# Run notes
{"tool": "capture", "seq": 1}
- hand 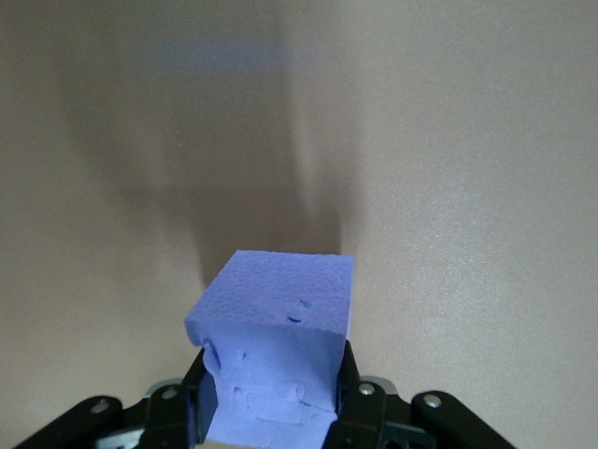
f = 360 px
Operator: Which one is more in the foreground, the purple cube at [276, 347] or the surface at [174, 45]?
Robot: The purple cube at [276, 347].
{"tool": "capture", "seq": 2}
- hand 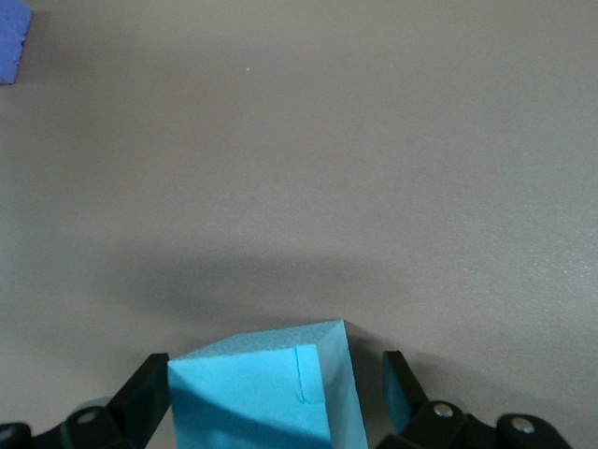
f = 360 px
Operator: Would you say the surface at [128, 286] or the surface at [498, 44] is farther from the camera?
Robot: The surface at [128, 286].
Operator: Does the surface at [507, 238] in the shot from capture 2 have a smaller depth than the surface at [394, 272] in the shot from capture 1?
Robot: Yes.
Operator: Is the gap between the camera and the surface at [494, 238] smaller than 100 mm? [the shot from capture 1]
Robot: No.
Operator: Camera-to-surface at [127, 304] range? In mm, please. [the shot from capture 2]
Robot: 212 mm.
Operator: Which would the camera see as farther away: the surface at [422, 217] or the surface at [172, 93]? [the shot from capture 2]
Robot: The surface at [172, 93].
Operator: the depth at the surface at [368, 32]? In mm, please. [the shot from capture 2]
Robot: 191 mm.
